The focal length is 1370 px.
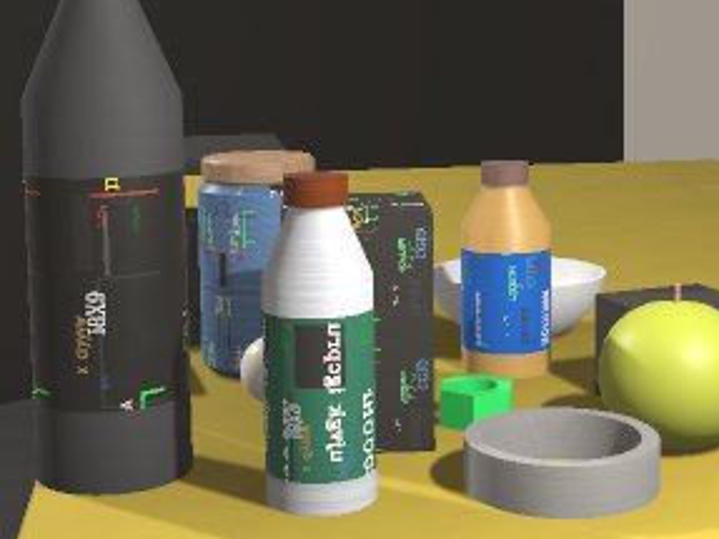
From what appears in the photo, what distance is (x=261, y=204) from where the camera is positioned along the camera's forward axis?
0.835m

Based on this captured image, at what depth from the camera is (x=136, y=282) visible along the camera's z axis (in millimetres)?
647

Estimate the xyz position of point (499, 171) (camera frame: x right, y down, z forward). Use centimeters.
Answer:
(8.6, -6.0, 84.0)

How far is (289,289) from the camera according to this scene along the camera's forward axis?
611 mm

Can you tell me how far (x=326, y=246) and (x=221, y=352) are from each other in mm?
264

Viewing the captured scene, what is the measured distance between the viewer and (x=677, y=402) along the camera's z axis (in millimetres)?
672

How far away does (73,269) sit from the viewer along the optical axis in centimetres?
64.1

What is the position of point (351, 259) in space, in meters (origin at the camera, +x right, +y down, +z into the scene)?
(-0.003, -0.005, 0.617)

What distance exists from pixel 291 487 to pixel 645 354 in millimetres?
187

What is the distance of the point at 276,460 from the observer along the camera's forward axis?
631mm

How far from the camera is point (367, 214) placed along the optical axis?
27.14 inches

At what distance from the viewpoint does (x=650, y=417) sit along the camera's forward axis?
68.1cm

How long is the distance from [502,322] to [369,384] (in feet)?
0.753

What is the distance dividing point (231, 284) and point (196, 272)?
10.3cm

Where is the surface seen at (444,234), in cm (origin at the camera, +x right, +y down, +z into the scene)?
(8.7, -3.6, 141.0)

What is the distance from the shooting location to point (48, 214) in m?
0.642

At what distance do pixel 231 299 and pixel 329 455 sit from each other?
0.803 feet
